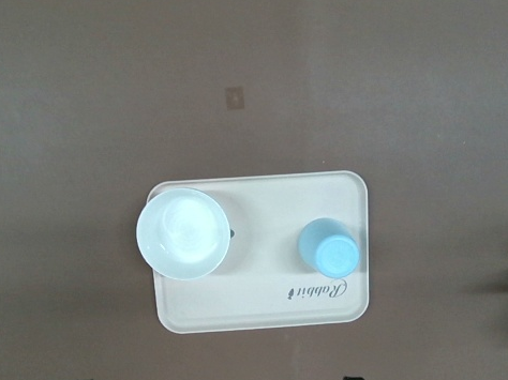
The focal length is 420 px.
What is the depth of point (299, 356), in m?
0.622
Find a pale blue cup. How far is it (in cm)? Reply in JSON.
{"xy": [326, 245], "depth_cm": 50.6}
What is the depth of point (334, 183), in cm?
58.0
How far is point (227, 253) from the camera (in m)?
0.592
